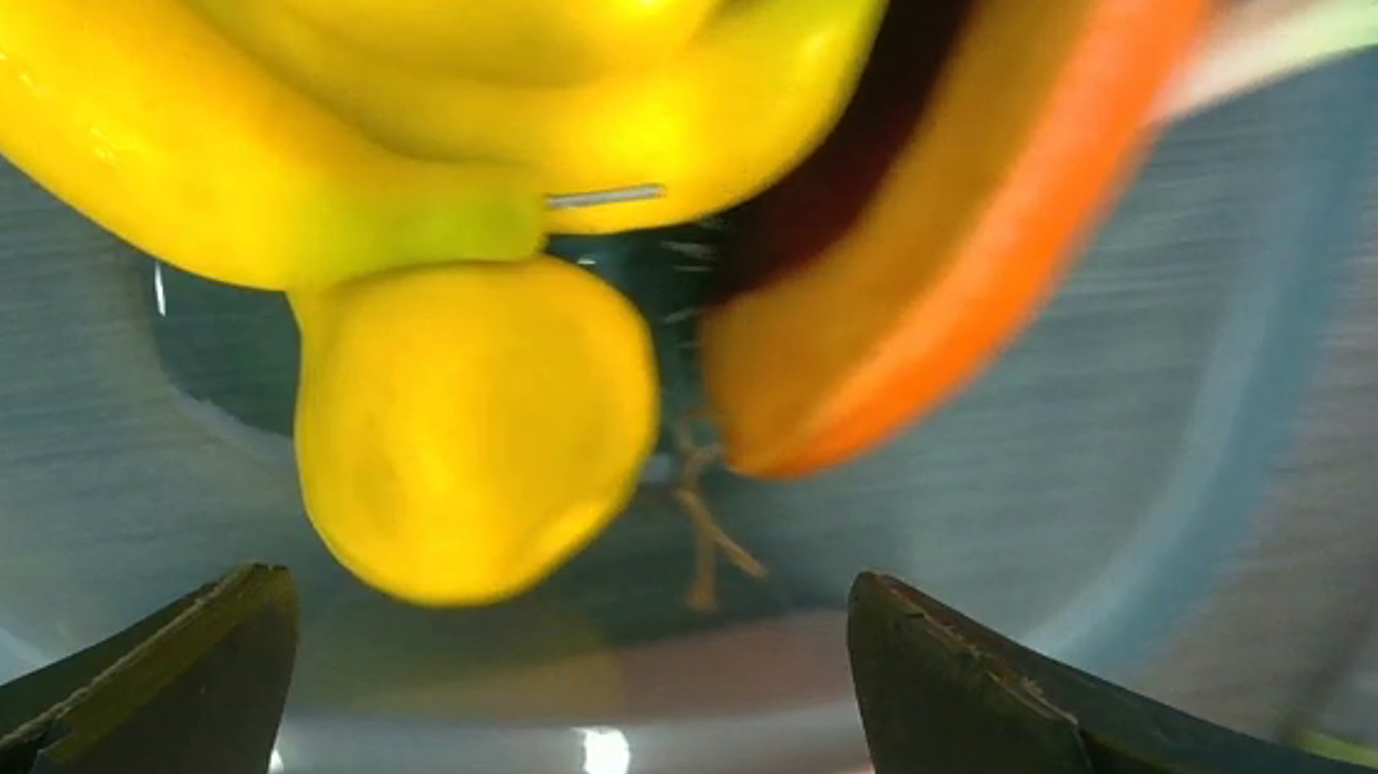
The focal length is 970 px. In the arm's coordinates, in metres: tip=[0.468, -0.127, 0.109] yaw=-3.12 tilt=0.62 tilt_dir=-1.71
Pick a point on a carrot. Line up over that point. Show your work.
Carrot: at (984, 200)
Spot straight below the gripper: (553, 534)
Gap right in the image ≈ 0.067 m
Gap up in the image ≈ 0.059 m
Image right, in the arm's axes = (cos(yaw), sin(yaw)) = (cos(-3.12), sin(-3.12)) = (-1.000, -0.022)
Image up, in the arm's axes = (-sin(yaw), cos(yaw)) = (0.022, -1.000)
Move = gap right × image right + gap up × image up = 0.067 × (-1.000, -0.022) + 0.059 × (0.022, -1.000) = (-0.066, -0.060) m
New position = tip + move = (0.468, -0.127) + (-0.066, -0.060) = (0.402, -0.187) m
Length of the move = √((-0.066)² + (-0.060)²) = 0.089 m
Lined up already (within 0.02 m)? 0.089 ≥ 0.02, so no
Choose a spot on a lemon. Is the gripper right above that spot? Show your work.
Lemon: at (472, 422)
Spot straight below the gripper: (553, 534)
Gap right in the image ≈ -0.015 m
Gap up in the image ≈ 0.021 m
Image right, in the arm's axes = (cos(yaw), sin(yaw)) = (cos(-3.12), sin(-3.12)) = (-1.000, -0.022)
Image up, in the arm's axes = (-sin(yaw), cos(yaw)) = (0.022, -1.000)
Move = gap right × image right + gap up × image up = -0.015 × (-1.000, -0.022) + 0.021 × (0.022, -1.000) = (0.015, -0.021) m
New position = tip + move = (0.468, -0.127) + (0.015, -0.021) = (0.483, -0.148) m
Length of the move = √(0.015² + (-0.021)²) = 0.026 m
Lined up (within 0.02 m)? 0.026 ≥ 0.02, so no
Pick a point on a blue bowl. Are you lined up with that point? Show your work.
Blue bowl: at (99, 592)
Spot straight below the gripper: (553, 534)
Gap right in the image ≈ -0.106 m
Gap up in the image ≈ -0.034 m
Image right, in the arm's axes = (cos(yaw), sin(yaw)) = (cos(-3.12), sin(-3.12)) = (-1.000, -0.022)
Image up, in the arm's axes = (-sin(yaw), cos(yaw)) = (0.022, -1.000)
Move = gap right × image right + gap up × image up = -0.106 × (-1.000, -0.022) + (-0.034) × (0.022, -1.000) = (0.105, 0.036) m
New position = tip + move = (0.468, -0.127) + (0.105, 0.036) = (0.573, -0.091) m
Length of the move = √(0.105² + 0.036²) = 0.111 m
Lined up (within 0.02 m)? 0.111 ≥ 0.02, so no
